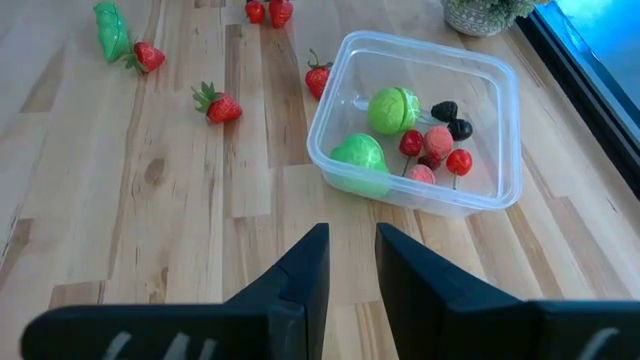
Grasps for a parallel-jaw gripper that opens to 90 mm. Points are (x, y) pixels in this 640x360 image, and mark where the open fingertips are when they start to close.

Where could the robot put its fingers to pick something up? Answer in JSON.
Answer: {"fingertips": [[132, 83], [164, 41]]}

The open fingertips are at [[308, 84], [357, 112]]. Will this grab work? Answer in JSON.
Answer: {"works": true}

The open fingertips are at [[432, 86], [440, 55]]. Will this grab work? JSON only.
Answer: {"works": true}

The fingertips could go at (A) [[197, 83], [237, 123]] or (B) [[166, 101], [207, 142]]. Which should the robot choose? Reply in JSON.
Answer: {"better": "A", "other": "misses"}

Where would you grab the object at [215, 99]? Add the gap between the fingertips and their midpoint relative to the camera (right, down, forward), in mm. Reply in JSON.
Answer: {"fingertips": [[194, 120], [231, 93]], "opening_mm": 50, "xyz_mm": [-115, -79, 340]}

